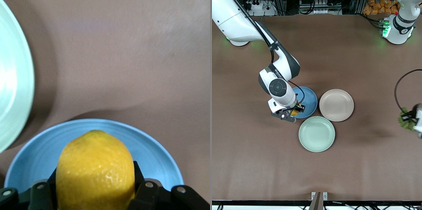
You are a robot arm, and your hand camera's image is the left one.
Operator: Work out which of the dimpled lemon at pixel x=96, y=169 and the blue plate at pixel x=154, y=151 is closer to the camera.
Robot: dimpled lemon
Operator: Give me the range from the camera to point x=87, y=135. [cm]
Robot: 13.7
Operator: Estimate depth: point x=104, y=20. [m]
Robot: 0.168
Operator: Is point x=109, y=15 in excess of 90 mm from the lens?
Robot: yes
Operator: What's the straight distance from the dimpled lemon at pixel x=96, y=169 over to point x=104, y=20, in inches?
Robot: 5.5
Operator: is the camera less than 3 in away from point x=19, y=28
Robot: no
